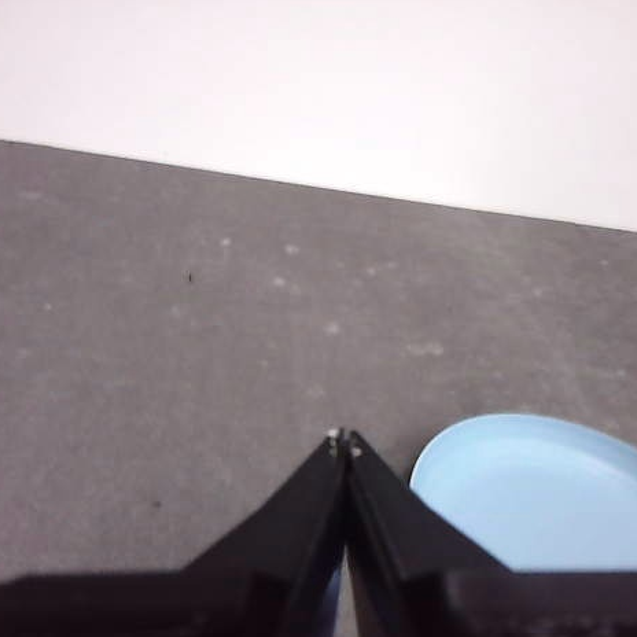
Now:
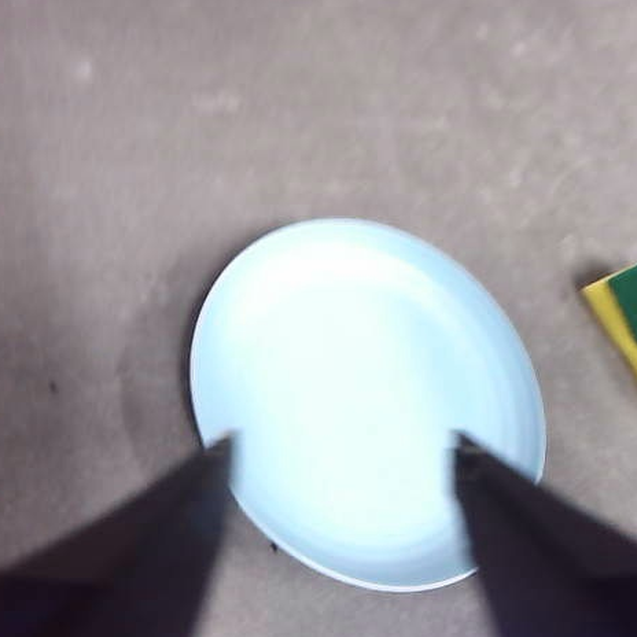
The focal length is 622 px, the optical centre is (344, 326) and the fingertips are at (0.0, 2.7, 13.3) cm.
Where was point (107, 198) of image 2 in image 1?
[344, 399]
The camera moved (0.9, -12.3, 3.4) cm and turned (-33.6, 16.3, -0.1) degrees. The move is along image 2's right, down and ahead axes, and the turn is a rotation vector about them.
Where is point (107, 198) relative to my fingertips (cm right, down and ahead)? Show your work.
In image 1: (344, 399)
Lens distortion: small
Corrected for the turn = (344, 399) rotated by (33.6, -16.3, 0.1) degrees = (146, 2)
Disparity in y = 2 - 198 = -196 px
Pixels from centre = 2 - 326 = -324 px
Depth = (focal length * move down - pixels from centre * move ahead) / disparity = (622 * (-12.3) - (-324) * 3.4) / (-196) = (-7650.6 - (-1101.6)) / (-196) = -6549 / (-196) = 33.4 cm
Right of the camera = (x - centre x) * depth / focal length = (107 - 344) * 33.4 / 622 = -12.7 cm
Down from the camera = (y - centre y) * depth / focal length = (198 - 326) * 33.4 / 622 = -6.9 cm
From the fingertips = (right, down, depth) - fingertips = (-12.7, -6.9, 33.4) - (0.0, 2.7, 13.3) = (-12.7, -9.6, 20.1) cm
Between the fingers? no
